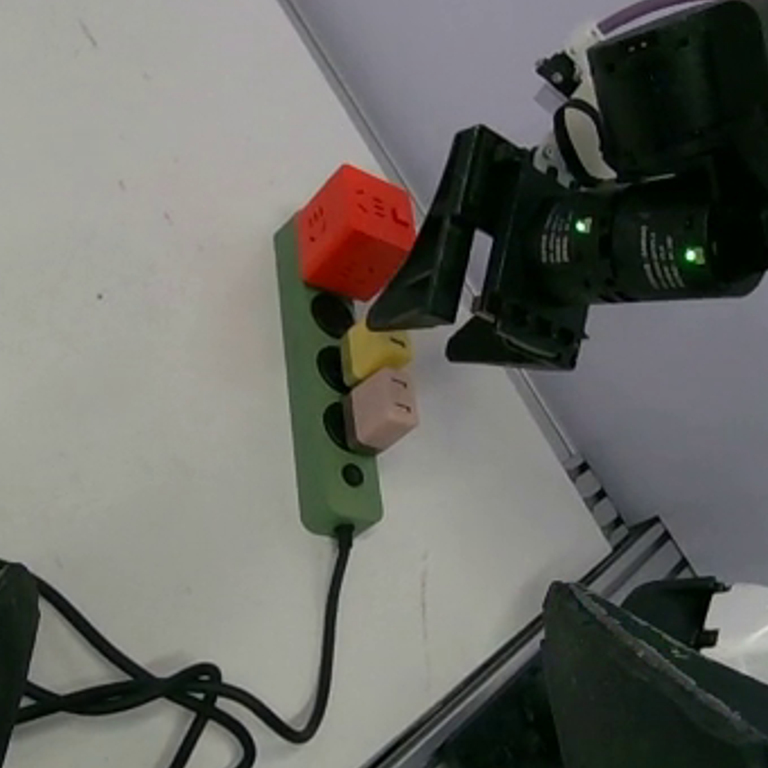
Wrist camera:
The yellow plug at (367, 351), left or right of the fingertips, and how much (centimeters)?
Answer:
Right 3.0 cm
